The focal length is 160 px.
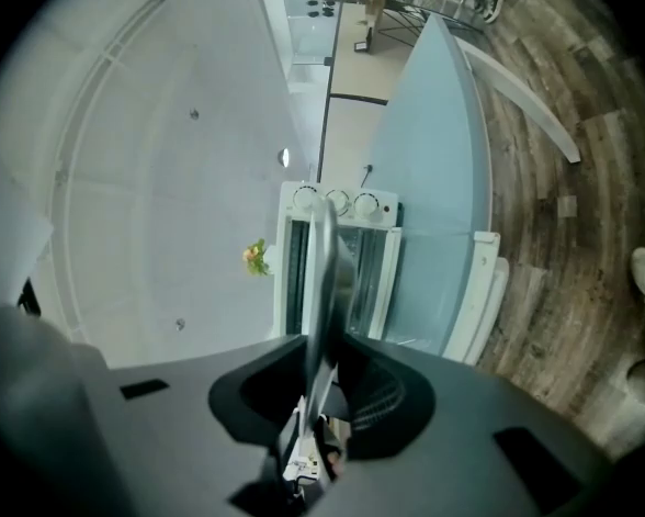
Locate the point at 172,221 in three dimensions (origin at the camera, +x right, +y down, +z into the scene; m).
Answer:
(-2.534, -0.611, 2.195)

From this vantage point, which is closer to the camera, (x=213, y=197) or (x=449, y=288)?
(x=449, y=288)

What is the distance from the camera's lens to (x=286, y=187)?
31.8 centimetres

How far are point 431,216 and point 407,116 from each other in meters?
0.287

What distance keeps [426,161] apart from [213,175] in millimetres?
3818

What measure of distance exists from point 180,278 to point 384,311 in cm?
346.7

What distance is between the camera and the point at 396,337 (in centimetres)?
31.0

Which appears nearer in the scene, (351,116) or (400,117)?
(400,117)

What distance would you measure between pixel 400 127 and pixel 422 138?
148mm

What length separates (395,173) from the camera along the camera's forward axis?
1.281ft

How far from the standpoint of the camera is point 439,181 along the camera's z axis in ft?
0.703

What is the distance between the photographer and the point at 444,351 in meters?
0.172

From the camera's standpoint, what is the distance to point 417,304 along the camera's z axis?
259 mm

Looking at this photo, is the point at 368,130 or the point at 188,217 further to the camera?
the point at 188,217

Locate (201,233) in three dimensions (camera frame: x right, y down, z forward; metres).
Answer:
(-2.421, -0.489, 2.850)

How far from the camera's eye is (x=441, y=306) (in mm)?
196

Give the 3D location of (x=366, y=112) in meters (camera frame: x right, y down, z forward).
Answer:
(0.287, -0.946, 0.833)

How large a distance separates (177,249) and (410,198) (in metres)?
3.427

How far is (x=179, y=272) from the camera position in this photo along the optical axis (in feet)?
8.019

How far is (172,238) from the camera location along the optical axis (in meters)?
2.243

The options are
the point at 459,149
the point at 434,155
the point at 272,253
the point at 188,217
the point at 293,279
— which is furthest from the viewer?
the point at 188,217

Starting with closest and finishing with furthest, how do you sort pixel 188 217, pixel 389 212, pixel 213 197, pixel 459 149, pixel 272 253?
pixel 459 149, pixel 389 212, pixel 272 253, pixel 188 217, pixel 213 197

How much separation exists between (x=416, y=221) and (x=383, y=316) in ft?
0.695
